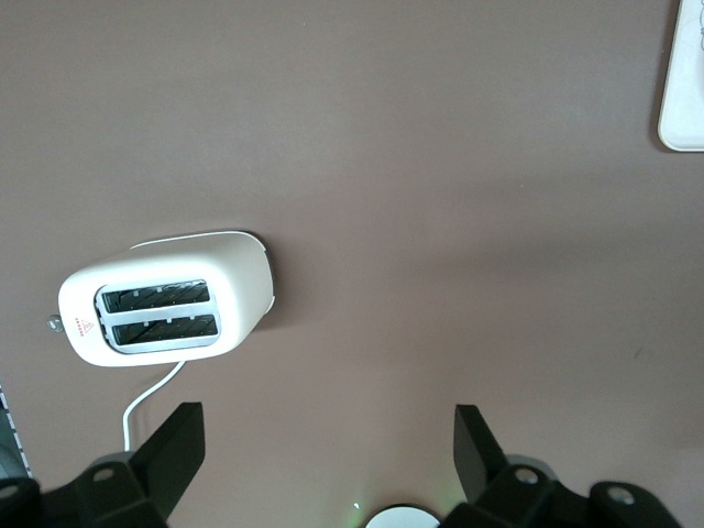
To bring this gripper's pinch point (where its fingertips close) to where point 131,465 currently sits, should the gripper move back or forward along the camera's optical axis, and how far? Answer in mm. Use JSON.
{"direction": "back", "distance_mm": 50}

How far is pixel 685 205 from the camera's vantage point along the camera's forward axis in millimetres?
585

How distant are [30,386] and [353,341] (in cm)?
55.5

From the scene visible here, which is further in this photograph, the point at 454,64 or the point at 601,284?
the point at 601,284

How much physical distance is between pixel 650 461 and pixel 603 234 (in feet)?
1.284

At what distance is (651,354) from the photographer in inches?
25.19

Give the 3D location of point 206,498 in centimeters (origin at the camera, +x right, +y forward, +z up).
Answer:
(-26.5, 75.0, -40.8)

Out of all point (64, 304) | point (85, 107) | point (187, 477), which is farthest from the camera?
point (85, 107)

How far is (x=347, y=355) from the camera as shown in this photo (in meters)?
0.668

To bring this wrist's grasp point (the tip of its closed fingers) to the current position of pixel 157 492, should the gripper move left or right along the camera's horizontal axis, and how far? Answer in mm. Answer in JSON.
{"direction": "left", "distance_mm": 45}

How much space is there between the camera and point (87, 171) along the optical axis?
618 millimetres

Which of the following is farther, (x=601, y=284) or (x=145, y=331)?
(x=601, y=284)

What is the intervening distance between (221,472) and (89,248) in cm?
43.2

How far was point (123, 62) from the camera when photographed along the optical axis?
57.9 cm

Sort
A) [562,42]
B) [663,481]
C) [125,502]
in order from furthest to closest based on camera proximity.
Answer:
1. [663,481]
2. [562,42]
3. [125,502]

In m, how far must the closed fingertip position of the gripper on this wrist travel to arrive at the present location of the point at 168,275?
0.382

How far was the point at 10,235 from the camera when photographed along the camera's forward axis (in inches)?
25.58

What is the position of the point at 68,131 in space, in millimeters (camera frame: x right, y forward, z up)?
(-411, 606, 197)

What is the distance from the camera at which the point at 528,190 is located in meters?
0.592

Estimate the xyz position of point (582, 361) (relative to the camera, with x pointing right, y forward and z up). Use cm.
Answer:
(34.8, 64.8, -14.2)

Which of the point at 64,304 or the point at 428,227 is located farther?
the point at 428,227

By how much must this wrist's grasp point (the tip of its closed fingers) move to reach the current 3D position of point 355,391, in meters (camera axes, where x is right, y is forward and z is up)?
(0.011, 0.517, -0.133)

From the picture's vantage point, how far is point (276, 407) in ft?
2.286

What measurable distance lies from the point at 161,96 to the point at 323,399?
51.2cm

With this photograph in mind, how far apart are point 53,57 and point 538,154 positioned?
680 millimetres

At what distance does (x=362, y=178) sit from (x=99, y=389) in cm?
55.8

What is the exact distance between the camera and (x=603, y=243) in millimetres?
604
